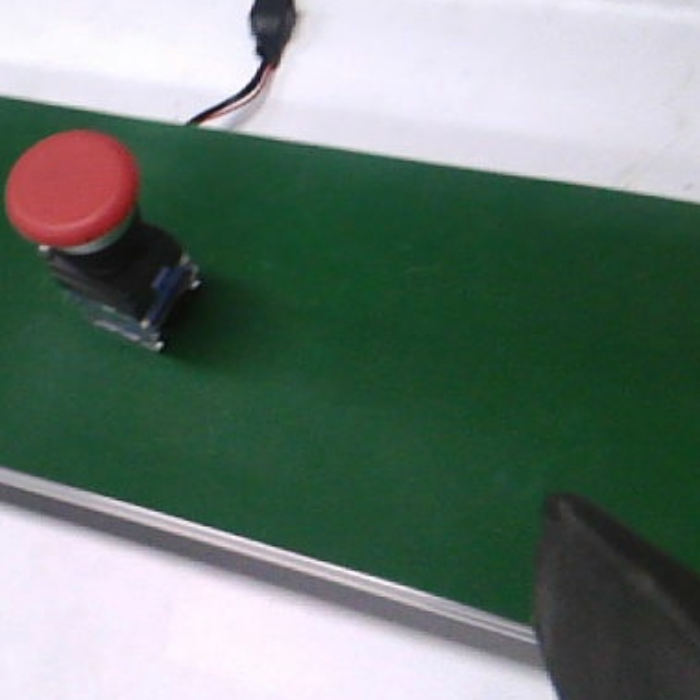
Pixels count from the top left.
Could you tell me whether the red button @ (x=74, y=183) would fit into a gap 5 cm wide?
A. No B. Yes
B
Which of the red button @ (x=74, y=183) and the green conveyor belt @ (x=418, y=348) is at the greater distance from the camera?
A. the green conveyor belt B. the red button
A
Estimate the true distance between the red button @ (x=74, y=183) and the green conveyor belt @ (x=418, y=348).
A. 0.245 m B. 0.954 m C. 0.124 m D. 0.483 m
C
